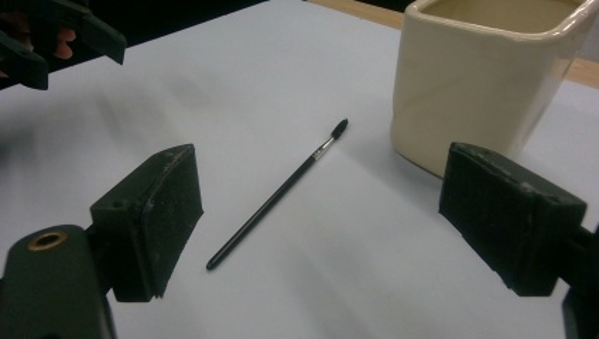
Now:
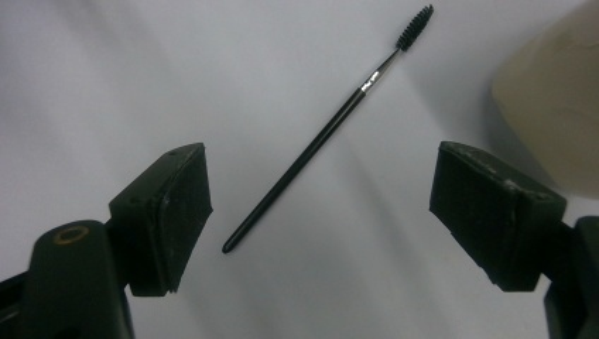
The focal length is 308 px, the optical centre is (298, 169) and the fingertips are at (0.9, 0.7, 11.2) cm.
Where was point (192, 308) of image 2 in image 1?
[172, 323]
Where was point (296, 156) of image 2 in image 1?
[269, 196]
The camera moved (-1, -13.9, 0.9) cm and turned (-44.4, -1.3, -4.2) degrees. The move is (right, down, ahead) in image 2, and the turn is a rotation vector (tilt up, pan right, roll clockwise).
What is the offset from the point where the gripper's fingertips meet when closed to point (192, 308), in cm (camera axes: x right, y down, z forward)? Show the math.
Match in image 1: (172, 323)
Lens distortion: small
Corrected for the turn = (172, 323) rotated by (44.4, 1.3, 4.2) degrees = (185, 61)
Parallax in y = 61 - 308 = -247 px
Pixels from centre = 61 - 169 = -108 px
Depth = (focal length * move down - pixels from centre * move ahead) / parallax = (308 * (-13.9) - (-108) * 0.9) / (-247) = (-4281.2 - (-97.2)) / (-247) = -4184 / (-247) = 16.9 cm
Right of the camera = (x - centre x) * depth / focal length = (192 - 298) * 16.9 / 308 = -5.8 cm
Down from the camera = (y - centre y) * depth / focal length = (308 - 169) * 16.9 / 308 = 7.6 cm
Offset = (right, down, depth) - fingertips = (-5.8, 7.6, 16.9) - (0.9, 0.7, 11.2) = (-6.7, 6.9, 5.7) cm
Between the fingers? no
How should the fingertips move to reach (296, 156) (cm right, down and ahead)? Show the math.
Match in image 1: (269, 196)
Lens distortion: small
Corrected for the turn = (269, 196) rotated by (44.4, 1.3, 4.2) degrees = (278, -86)
Parallax in y = -86 - 156 = -242 px
Pixels from centre = -86 - 169 = -255 px
Depth = (focal length * move down - pixels from centre * move ahead) / parallax = (308 * (-13.9) - (-255) * 0.9) / (-242) = (-4281.2 - (-229.5)) / (-242) = -4051.7 / (-242) = 16.7 cm
Right of the camera = (x - centre x) * depth / focal length = (296 - 298) * 16.7 / 308 = -0.1 cm
Down from the camera = (y - centre y) * depth / focal length = (156 - 169) * 16.7 / 308 = -0.7 cm
Offset = (right, down, depth) - fingertips = (-0.1, -0.7, 16.7) - (0.9, 0.7, 11.2) = (-1.0, -1.4, 5.5) cm
Between the fingers? no
